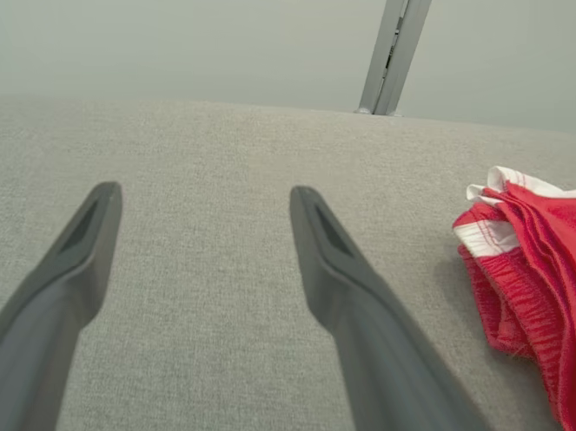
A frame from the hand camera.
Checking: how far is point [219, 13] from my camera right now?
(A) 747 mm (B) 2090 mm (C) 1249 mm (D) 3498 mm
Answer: (A)
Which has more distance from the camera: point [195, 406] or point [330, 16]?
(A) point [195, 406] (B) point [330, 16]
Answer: (B)
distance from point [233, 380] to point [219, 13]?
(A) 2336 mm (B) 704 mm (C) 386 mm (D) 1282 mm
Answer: (B)
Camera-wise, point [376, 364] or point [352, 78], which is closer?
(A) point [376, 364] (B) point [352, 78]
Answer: (A)
